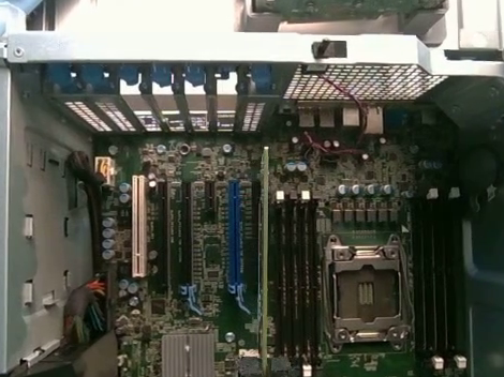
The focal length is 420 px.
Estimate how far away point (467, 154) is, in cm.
37.2
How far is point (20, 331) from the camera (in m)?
0.23
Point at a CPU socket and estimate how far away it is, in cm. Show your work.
Location: (365, 281)
Opposite edges: (367, 246), (367, 342)
Span in pixels = 342 - 246 = 96 px
True span ≈ 8.4 cm
Distance from the camera = focal length × true span / span in pixels = 420 × 8.4 / 96 = 36.8 cm
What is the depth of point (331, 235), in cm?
37.8
